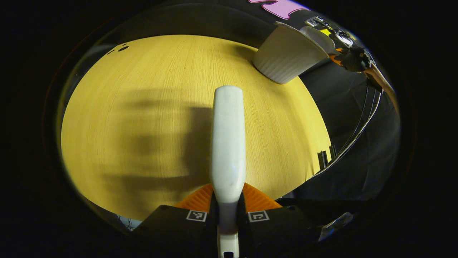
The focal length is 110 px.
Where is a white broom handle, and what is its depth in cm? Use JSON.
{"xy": [228, 139], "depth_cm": 10.1}
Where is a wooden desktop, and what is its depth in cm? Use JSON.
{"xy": [143, 118], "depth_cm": 14.8}
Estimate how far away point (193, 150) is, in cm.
16.5
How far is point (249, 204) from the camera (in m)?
0.082
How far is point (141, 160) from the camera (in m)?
0.128
